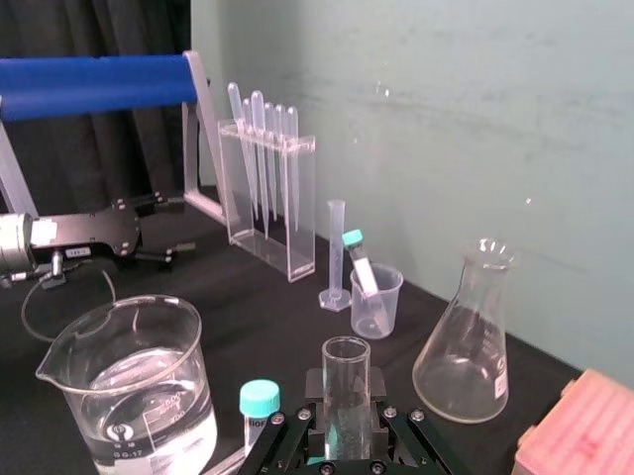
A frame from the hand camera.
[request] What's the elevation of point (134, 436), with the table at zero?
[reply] 8.0 cm
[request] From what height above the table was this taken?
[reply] 30.0 cm
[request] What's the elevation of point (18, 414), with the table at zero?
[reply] 0.0 cm
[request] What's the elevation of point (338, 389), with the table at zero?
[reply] 19.8 cm
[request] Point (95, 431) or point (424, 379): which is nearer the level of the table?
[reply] point (424, 379)
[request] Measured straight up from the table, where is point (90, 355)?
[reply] 10.3 cm
